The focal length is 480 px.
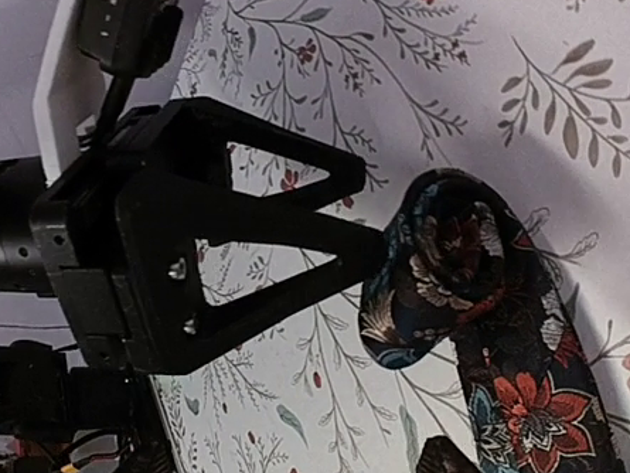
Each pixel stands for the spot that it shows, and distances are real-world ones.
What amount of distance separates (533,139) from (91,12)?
0.146 meters

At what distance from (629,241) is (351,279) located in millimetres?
87

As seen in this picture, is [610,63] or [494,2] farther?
[494,2]

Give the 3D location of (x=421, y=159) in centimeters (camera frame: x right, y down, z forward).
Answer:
(4.3, -3.1, 18.9)

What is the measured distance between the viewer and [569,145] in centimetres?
13.8

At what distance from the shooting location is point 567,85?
138 millimetres

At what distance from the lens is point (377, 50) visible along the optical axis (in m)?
0.212

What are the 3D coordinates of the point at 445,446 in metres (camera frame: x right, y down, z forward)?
(0.026, 0.041, 0.087)

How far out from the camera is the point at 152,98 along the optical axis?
1.576 ft

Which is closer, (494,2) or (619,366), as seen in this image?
(619,366)

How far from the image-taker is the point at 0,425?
0.326m

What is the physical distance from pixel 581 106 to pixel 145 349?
159mm

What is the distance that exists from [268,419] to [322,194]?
0.139m

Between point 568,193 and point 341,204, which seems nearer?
point 568,193

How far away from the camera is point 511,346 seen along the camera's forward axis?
14.0 cm

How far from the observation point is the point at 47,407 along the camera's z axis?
351 mm

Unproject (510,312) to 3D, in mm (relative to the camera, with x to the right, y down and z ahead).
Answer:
(61, 24, 142)

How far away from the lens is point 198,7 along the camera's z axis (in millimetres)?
455

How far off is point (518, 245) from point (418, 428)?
0.084m

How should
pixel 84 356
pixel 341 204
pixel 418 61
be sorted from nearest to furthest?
1. pixel 84 356
2. pixel 418 61
3. pixel 341 204

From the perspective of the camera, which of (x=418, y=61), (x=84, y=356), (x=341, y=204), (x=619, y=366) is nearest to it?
(x=619, y=366)

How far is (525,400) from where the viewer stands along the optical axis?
0.134m

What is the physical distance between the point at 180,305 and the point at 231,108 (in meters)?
0.088
